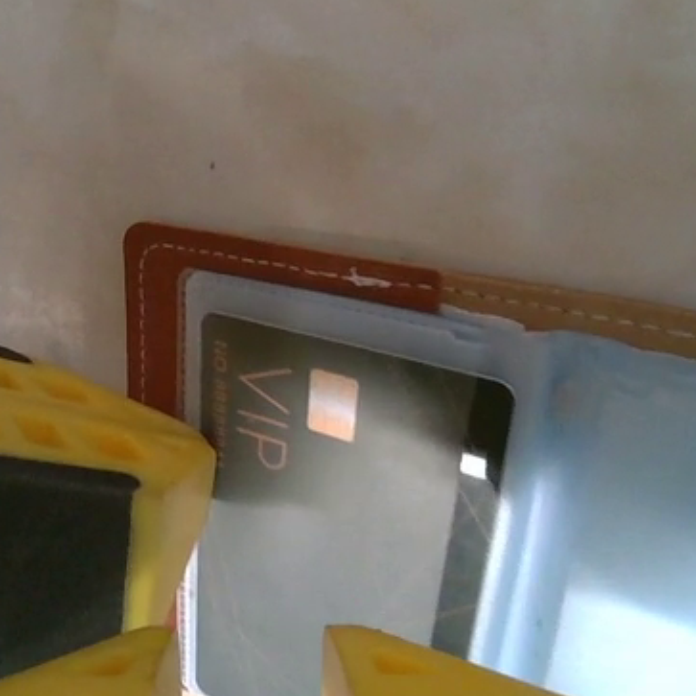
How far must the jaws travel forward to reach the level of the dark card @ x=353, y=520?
~3.2 cm
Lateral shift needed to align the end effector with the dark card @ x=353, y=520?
1.7 cm to the right
